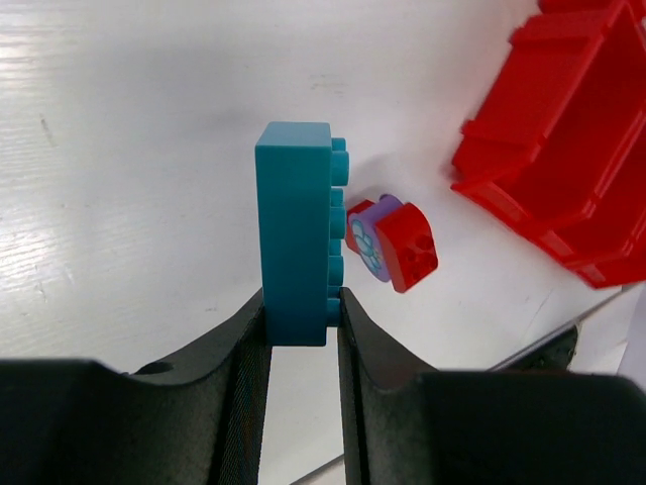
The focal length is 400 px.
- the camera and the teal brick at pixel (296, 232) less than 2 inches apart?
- no
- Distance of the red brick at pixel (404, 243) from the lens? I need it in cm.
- 26.6 centimeters
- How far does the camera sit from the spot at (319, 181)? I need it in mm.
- 105 millimeters
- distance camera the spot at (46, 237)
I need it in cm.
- 22.6 centimeters
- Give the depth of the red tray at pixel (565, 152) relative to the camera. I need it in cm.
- 38.5 centimeters
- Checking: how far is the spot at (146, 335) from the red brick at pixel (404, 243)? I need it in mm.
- 191 millimeters
